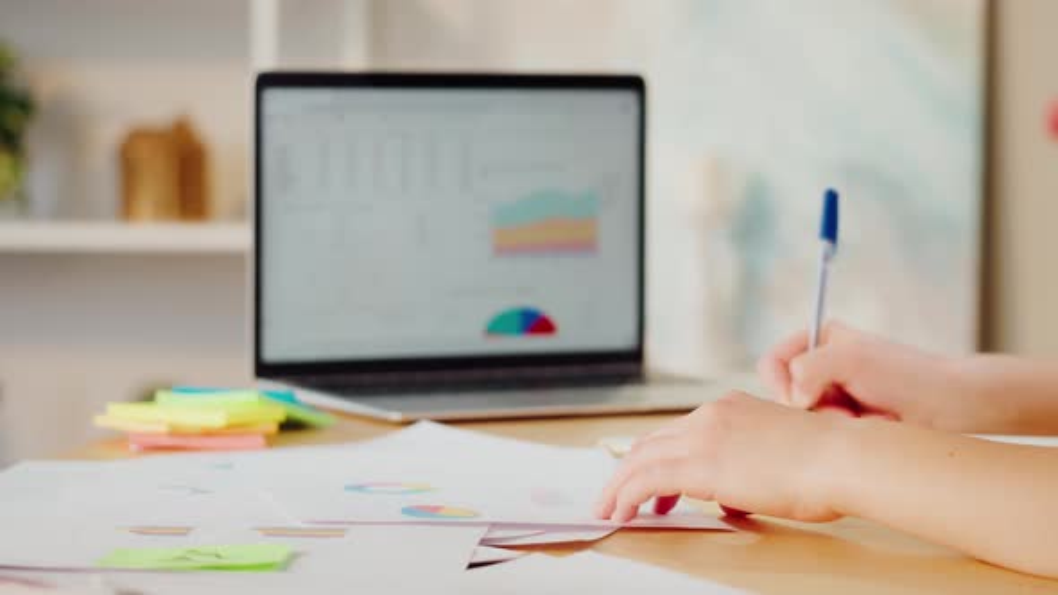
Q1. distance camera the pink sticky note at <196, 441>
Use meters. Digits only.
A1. 1.33

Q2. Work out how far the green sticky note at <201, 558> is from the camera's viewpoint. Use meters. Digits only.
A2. 1.03

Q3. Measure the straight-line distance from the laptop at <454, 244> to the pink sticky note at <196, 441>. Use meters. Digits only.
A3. 0.37

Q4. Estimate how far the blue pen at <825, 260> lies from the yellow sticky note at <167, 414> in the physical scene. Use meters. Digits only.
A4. 0.43

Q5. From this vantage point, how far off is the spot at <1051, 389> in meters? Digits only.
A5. 1.39

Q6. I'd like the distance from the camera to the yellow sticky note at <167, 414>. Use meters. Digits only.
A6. 1.34

